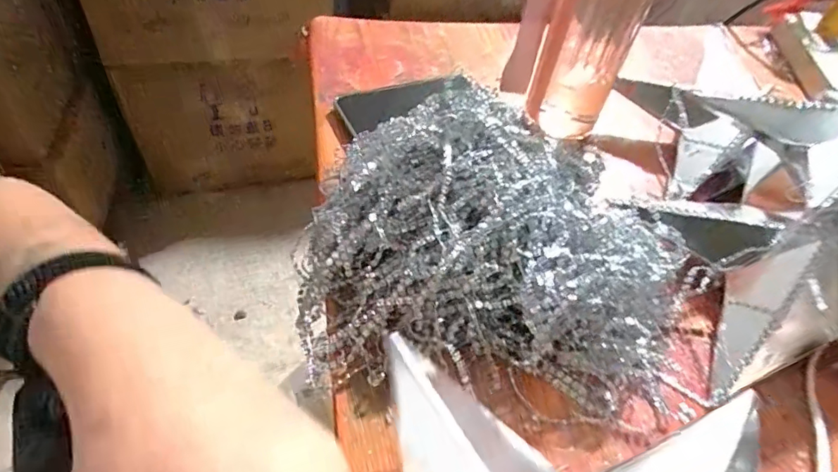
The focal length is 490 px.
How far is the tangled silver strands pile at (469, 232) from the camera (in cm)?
30.5
